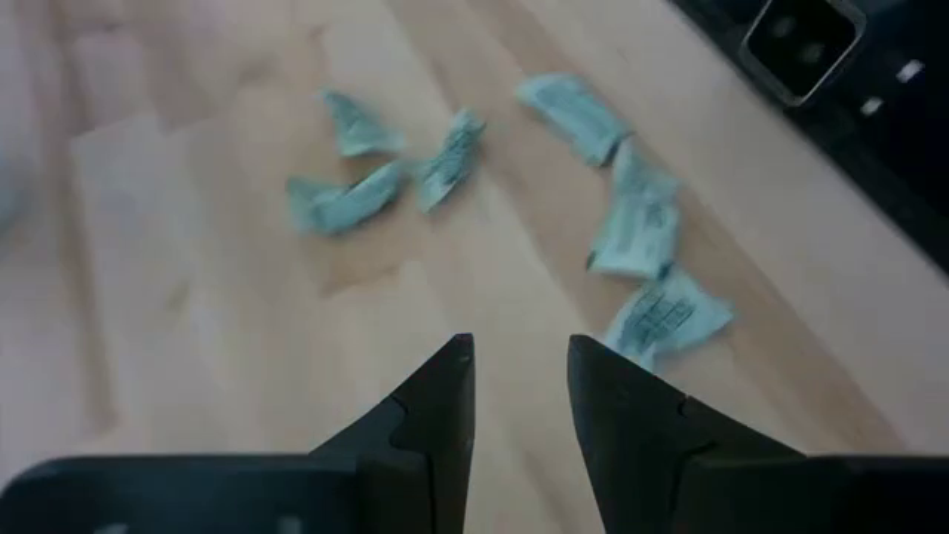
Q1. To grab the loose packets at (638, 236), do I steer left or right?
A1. Right.

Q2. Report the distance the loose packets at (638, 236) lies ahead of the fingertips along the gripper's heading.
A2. 9.2 centimeters.

